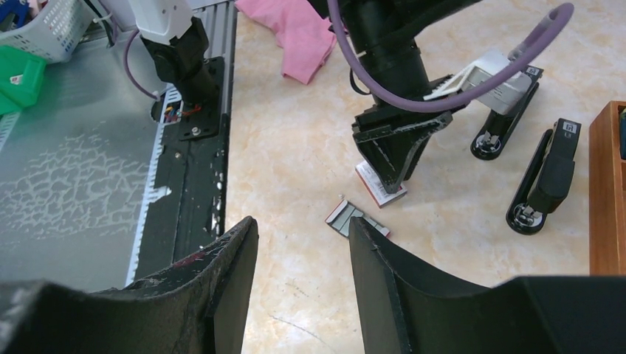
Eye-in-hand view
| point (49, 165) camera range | 56.7 cm |
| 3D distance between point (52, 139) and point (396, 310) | 75.0 cm |
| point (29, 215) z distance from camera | 51.4 cm |
